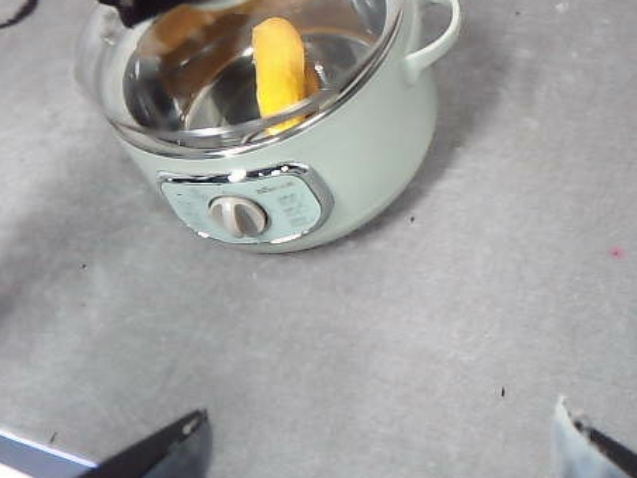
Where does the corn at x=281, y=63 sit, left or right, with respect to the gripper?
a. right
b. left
b

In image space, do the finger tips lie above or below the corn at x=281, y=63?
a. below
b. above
a

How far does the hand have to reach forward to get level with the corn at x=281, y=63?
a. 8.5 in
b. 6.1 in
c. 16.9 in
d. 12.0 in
c

